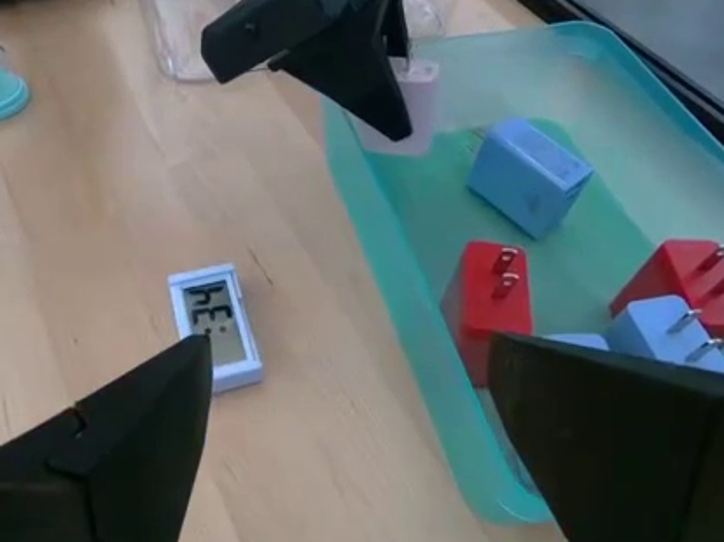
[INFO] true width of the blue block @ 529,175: 2.3 inches
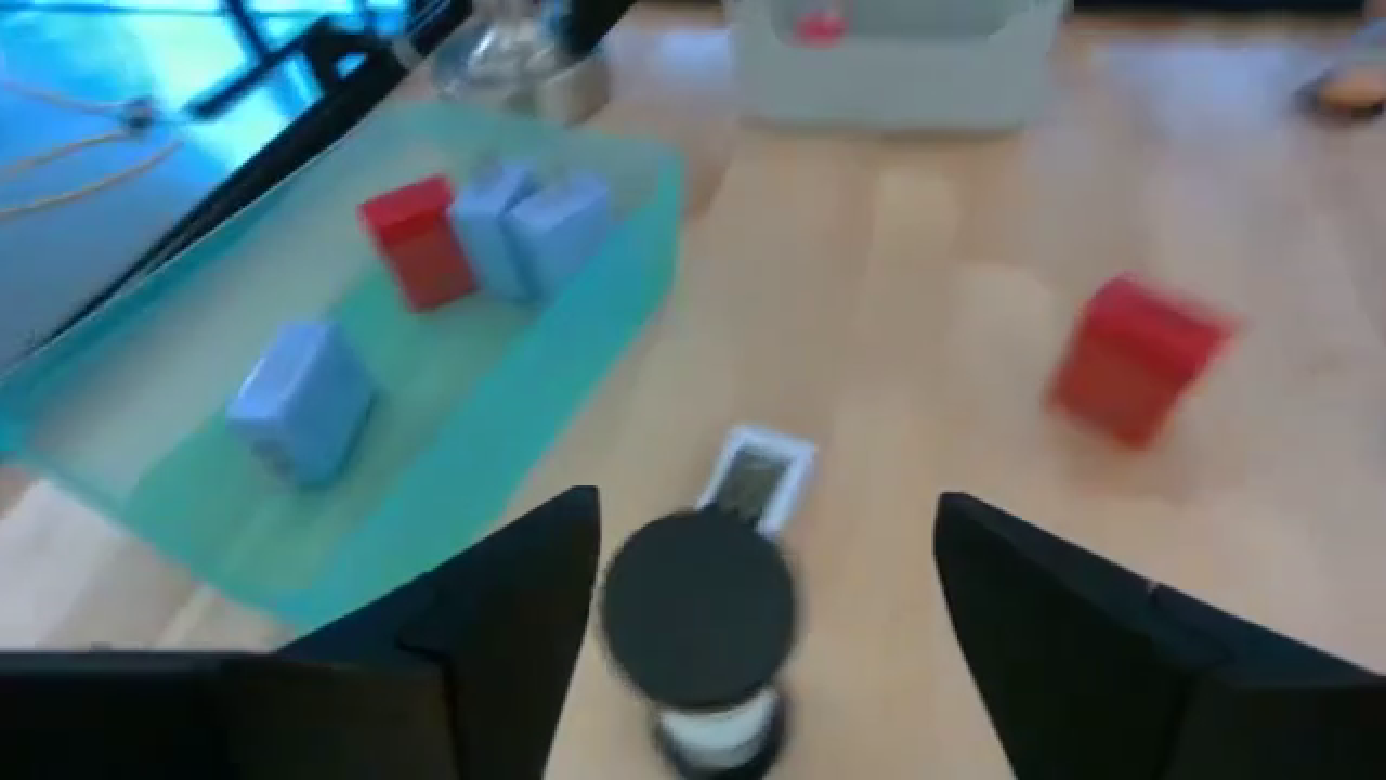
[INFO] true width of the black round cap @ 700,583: 1.7 inches
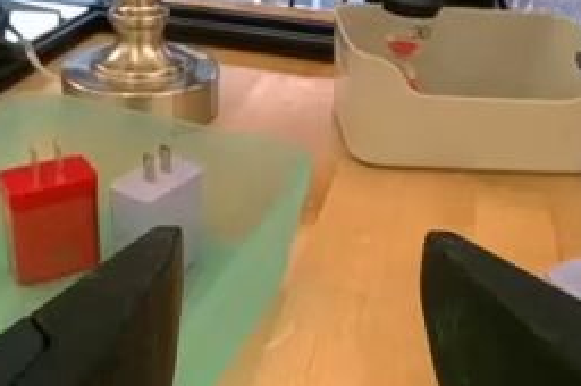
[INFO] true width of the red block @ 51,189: 1.8 inches
